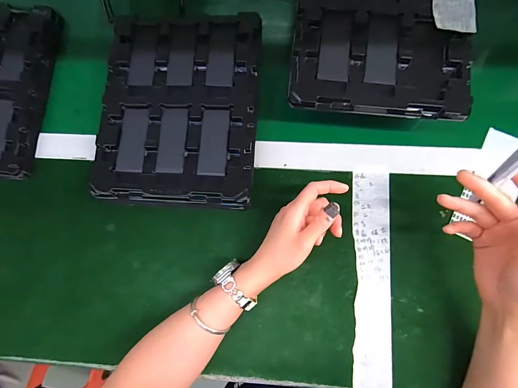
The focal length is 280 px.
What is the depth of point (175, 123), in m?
0.390
